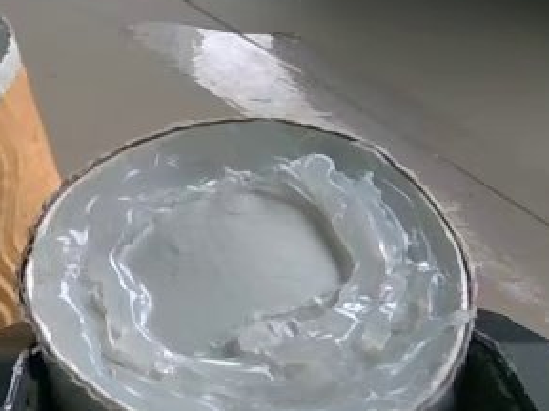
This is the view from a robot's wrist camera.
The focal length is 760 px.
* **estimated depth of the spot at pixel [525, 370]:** 3.1 in.
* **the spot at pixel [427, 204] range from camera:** 3.8 in.
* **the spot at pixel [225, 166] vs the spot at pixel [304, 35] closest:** The spot at pixel [225, 166].
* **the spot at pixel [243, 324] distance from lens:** 3.3 in.
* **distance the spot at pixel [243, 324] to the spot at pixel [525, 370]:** 1.1 in.
